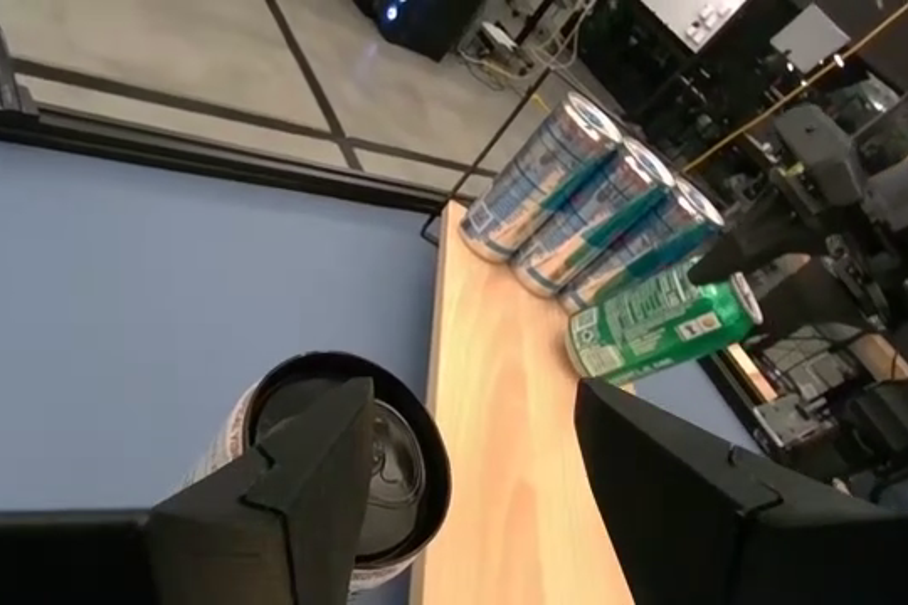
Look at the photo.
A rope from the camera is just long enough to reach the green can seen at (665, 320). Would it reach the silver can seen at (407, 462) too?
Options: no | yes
yes
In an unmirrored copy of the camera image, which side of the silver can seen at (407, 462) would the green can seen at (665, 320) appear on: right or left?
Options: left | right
right
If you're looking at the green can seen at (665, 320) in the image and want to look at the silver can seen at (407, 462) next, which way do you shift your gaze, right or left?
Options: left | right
left
